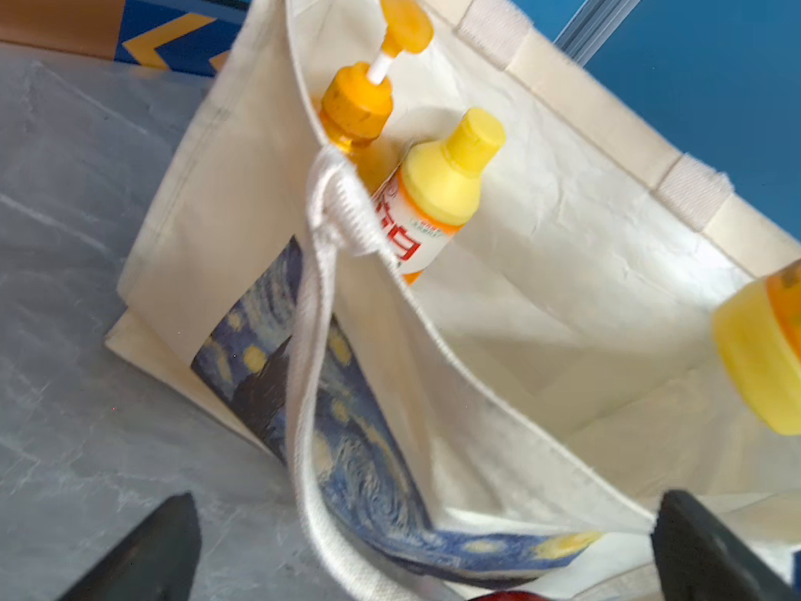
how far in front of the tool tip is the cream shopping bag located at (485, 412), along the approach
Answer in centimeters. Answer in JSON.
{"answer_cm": 5.2}
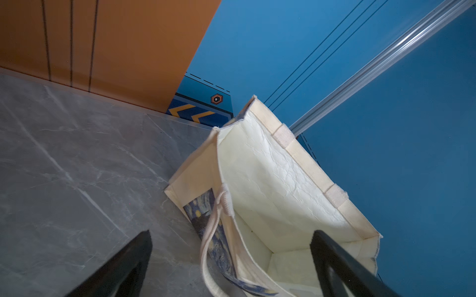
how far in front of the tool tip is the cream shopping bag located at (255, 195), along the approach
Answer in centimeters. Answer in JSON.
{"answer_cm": 25.7}
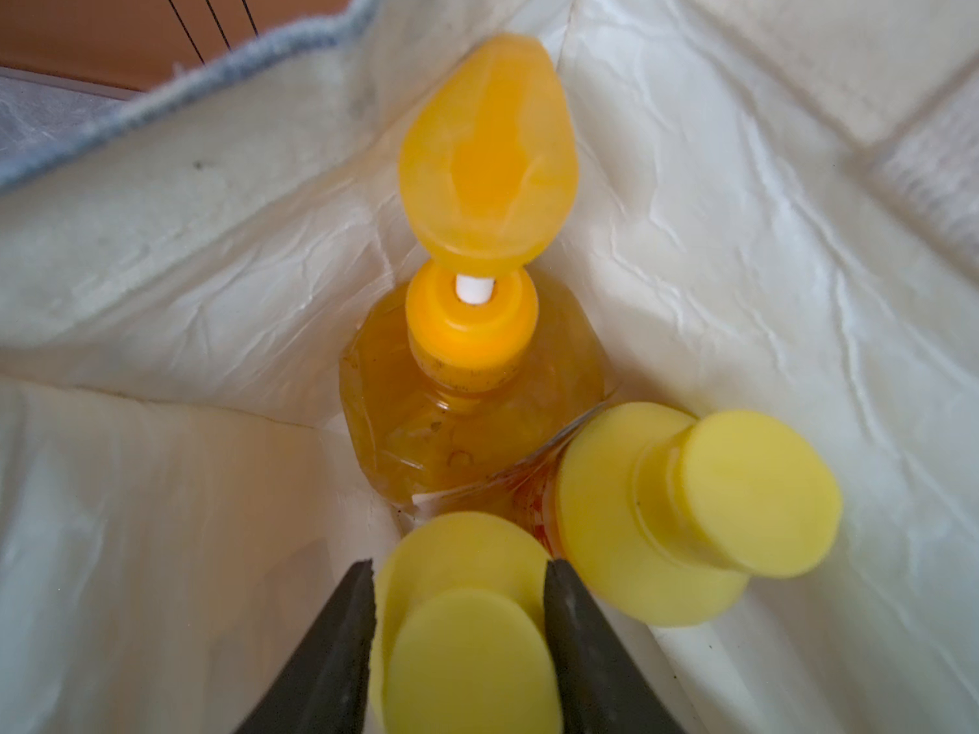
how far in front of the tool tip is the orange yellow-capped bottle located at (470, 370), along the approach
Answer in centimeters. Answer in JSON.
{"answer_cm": 3.7}
